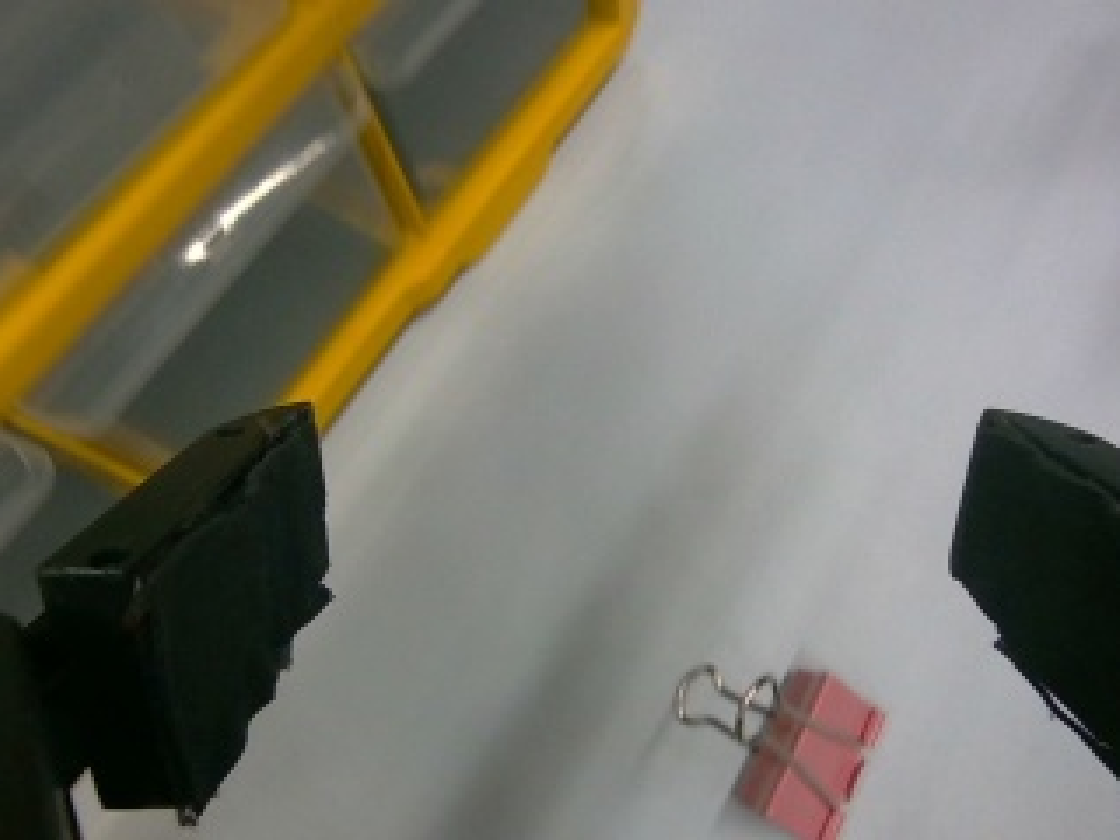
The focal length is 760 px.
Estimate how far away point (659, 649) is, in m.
0.236
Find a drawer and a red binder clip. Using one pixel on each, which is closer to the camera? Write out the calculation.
Drawer: at (1, 96), depth ≈ 13.9 cm
Red binder clip: at (813, 736), depth ≈ 20.6 cm
Depths: 13.9 < 20.6
Answer: drawer
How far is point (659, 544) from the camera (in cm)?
24.8
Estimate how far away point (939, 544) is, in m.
0.239
